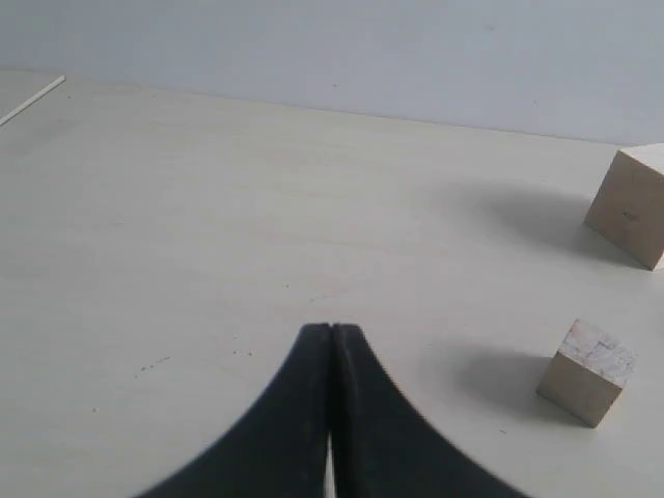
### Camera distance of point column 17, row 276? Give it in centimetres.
around 36.5 centimetres

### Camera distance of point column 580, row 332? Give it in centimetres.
around 32.1 centimetres

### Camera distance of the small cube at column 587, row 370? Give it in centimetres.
around 29.8 centimetres

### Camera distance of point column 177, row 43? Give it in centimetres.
around 62.3 centimetres

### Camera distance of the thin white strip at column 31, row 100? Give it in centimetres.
around 59.2 centimetres

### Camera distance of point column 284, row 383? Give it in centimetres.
around 8.8 centimetres

